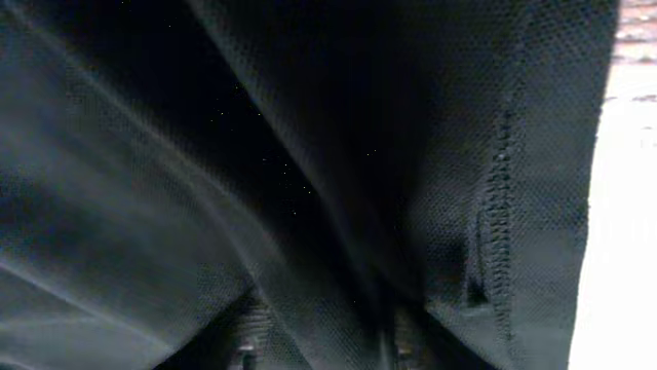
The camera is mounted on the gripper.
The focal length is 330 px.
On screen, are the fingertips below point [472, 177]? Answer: Yes.
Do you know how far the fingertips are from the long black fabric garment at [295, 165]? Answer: 0.044 meters.
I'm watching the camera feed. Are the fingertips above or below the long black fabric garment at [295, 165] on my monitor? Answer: Below.
